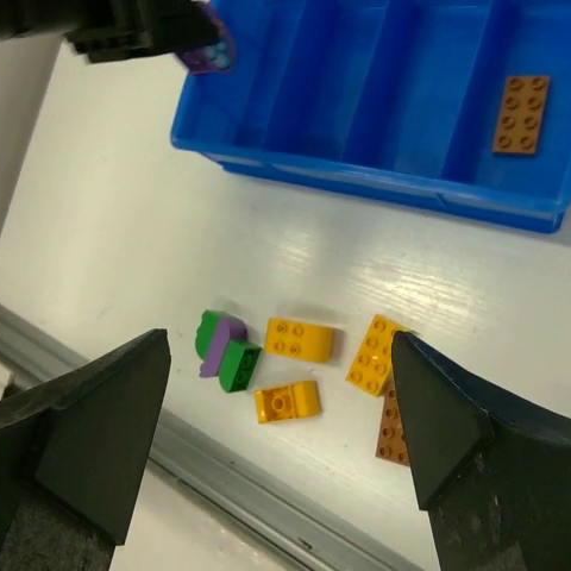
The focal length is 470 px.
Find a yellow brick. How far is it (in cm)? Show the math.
Location: (295, 339)
Edges: (266, 334), (331, 346)
Apparent span = sqrt((331 - 266)^2 + (346 - 334)^2) = 66 px
Physical span: about 5.9 cm
Depth = focal length * physical span / apparent span = 470 * 5.9 / 66 = 42.0 cm
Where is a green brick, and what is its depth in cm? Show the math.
Location: (240, 357)
Edges: (227, 392), (246, 342)
Apparent span = sqrt((246 - 227)^2 + (392 - 342)^2) = 53 px
Physical span: about 5.1 cm
Depth = focal length * physical span / apparent span = 470 * 5.1 / 53 = 45.2 cm
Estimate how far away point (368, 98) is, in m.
0.411
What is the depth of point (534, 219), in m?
0.346
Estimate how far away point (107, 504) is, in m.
0.102
